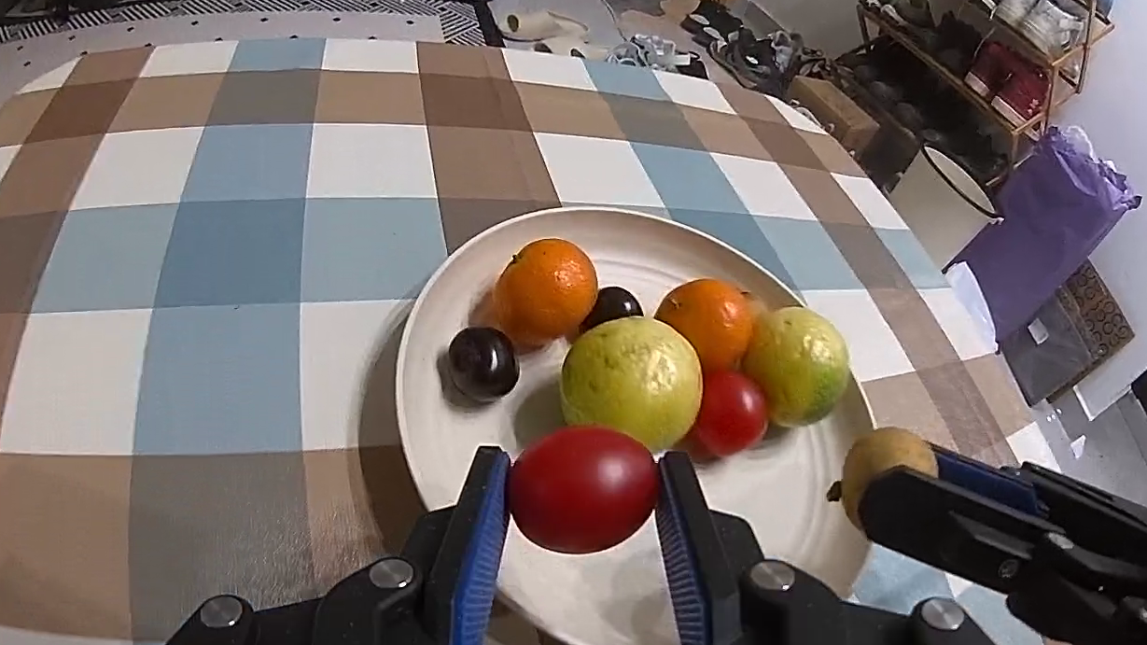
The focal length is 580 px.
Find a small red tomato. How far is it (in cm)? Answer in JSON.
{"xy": [735, 408], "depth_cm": 24.0}
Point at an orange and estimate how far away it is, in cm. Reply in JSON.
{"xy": [709, 311], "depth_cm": 25.7}
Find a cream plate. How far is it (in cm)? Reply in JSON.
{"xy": [606, 606], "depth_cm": 19.9}
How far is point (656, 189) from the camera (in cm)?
38.8
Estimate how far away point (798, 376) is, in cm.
24.5
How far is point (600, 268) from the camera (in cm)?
30.3
